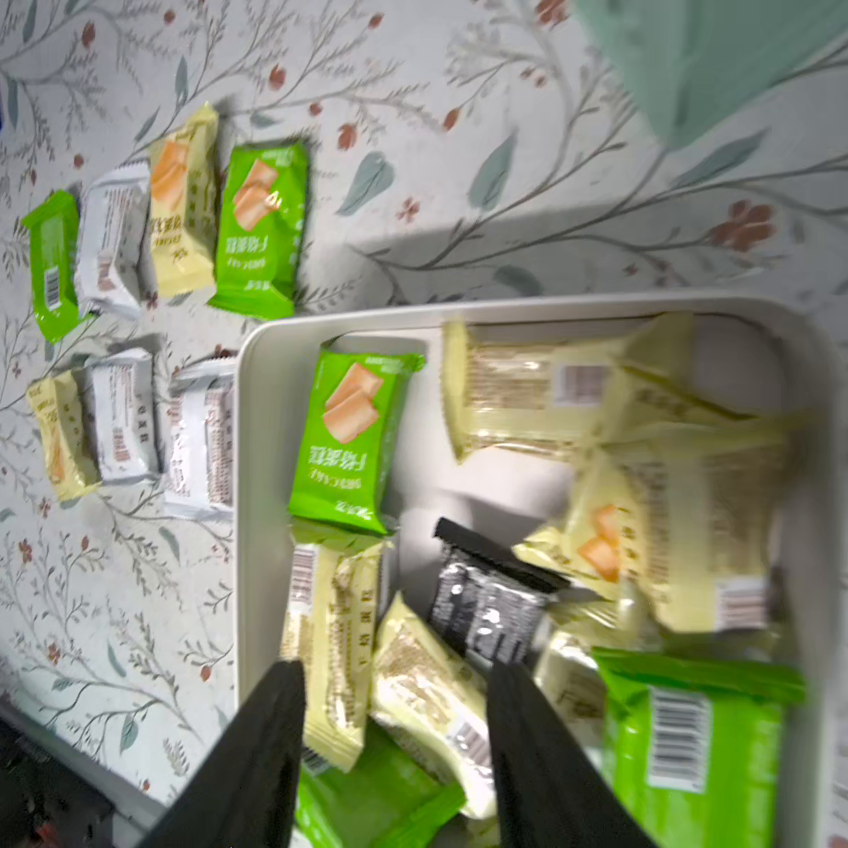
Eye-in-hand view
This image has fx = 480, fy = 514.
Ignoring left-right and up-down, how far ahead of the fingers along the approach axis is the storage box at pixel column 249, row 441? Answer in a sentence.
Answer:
The axial distance from the jaws to the storage box at pixel column 249, row 441 is 0.104 metres.
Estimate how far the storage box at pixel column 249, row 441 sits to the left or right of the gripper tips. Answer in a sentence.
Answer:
Seen from the wrist camera, the storage box at pixel column 249, row 441 is offset from the fingertips by 0.062 metres to the left.
